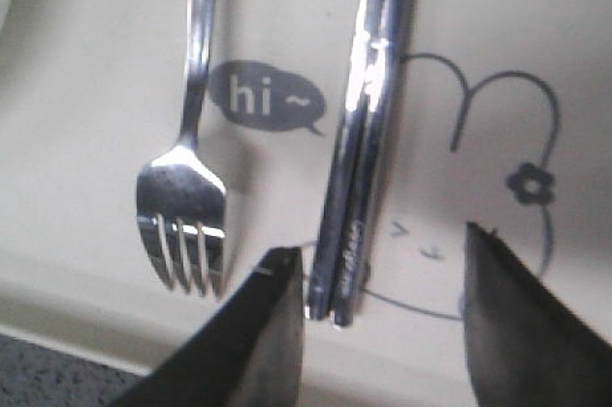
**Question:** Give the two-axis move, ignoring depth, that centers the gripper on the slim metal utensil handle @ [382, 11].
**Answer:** 0.1 inches left, 1.5 inches up

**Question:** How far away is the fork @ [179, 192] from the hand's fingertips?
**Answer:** 2.9 inches

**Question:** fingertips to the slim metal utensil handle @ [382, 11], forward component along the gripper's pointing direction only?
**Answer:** 2.3 inches

